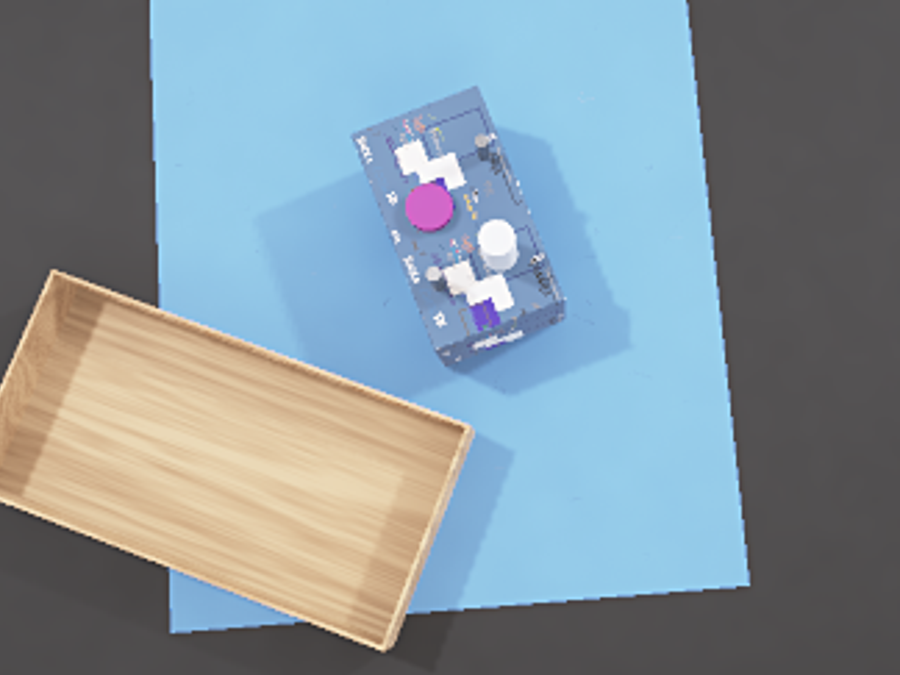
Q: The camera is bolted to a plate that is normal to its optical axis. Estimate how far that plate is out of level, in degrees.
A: 11°
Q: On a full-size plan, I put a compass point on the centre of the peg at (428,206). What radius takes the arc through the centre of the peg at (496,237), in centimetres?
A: 4.5 centimetres
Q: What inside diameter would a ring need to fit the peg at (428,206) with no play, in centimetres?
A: 2.5 centimetres
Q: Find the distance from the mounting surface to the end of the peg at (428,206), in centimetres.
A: 0.6 centimetres
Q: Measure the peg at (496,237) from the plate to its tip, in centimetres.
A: 3.5 centimetres
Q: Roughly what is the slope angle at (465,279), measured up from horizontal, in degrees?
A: 0°
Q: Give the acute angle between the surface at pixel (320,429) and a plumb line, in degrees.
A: 90°
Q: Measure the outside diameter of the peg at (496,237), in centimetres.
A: 1.8 centimetres
